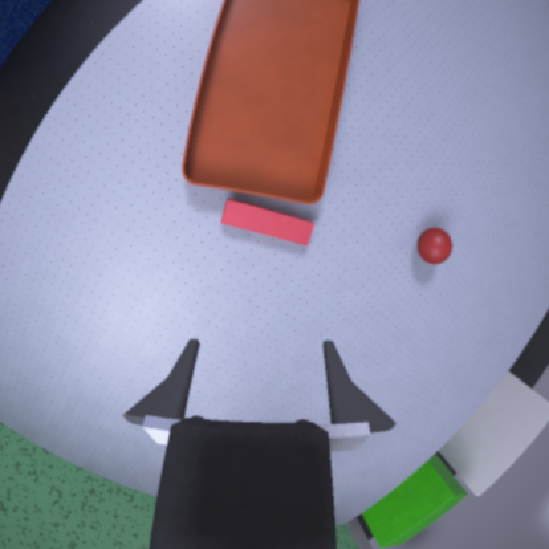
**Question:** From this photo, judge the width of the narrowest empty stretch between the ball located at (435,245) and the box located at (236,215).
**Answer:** About 170 millimetres

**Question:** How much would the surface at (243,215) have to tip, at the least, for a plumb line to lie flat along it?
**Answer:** About 90°

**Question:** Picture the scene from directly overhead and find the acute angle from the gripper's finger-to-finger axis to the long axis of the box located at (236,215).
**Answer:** About 18°

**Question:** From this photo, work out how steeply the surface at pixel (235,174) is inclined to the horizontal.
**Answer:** About 0°

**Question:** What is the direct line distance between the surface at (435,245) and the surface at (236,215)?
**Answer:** About 278 millimetres

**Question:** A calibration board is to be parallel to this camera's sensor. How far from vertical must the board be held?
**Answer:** About 67°

